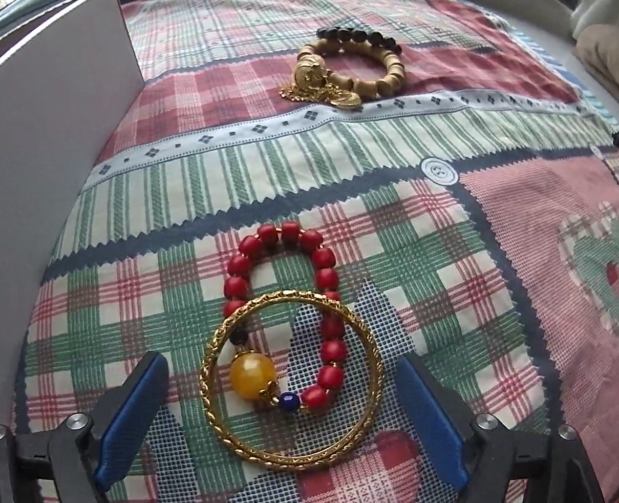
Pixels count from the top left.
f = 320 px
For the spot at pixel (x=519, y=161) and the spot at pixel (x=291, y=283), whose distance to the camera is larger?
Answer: The spot at pixel (x=519, y=161)
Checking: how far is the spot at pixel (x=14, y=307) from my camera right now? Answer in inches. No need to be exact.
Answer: 4 inches
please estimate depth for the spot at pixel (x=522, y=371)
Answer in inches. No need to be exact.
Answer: 4 inches
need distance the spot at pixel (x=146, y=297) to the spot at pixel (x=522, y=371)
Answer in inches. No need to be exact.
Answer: 7 inches
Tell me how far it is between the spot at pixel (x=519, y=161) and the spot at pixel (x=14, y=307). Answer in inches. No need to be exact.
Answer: 12 inches
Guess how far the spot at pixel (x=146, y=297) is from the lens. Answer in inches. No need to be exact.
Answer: 5 inches
